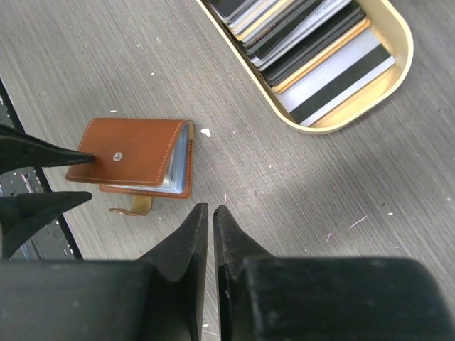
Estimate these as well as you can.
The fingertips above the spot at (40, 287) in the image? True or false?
true
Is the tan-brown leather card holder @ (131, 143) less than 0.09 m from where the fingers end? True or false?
false
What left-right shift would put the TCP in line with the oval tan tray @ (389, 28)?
0.128 m to the right
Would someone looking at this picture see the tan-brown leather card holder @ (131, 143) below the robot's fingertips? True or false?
false
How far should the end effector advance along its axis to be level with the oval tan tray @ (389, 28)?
roughly 0.138 m
